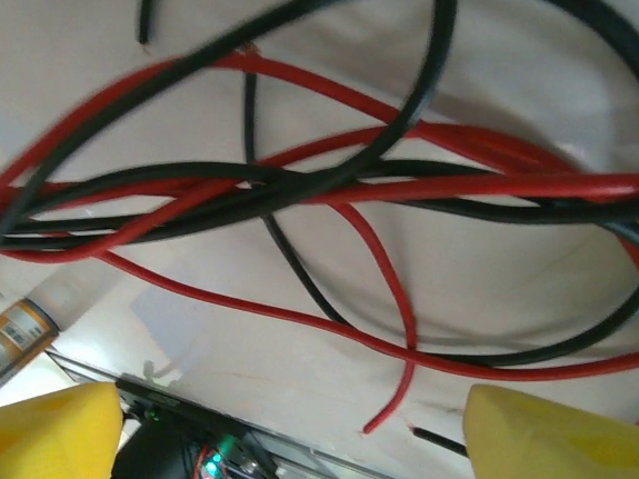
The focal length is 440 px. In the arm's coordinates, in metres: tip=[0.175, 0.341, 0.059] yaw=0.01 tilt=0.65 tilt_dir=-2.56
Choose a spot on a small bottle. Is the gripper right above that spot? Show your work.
Small bottle: pixel (0, 349)
Spot straight below the gripper: (377, 278)
Offset right in the picture: about -0.309 m
Offset up in the picture: about -0.251 m
Picture right, in the arm's axes = (cos(yaw), sin(yaw)) = (cos(0.01), sin(0.01)) = (1.000, 0.010)
Picture up, in the arm's axes = (-sin(yaw), cos(yaw)) = (-0.010, 1.000)
Move = offset right * picture right + offset up * picture up = -0.309 * (1.000, 0.010) + (-0.251) * (-0.010, 1.000) = (-0.306, -0.254) m
New position = tip + move = (0.175, 0.341) + (-0.306, -0.254) = (-0.131, 0.087) m
Length of the move = sqrt((-0.306)^2 + (-0.254)^2) = 0.398 m
Lined up (within 0.02 m)? 0.398 >= 0.02, so no
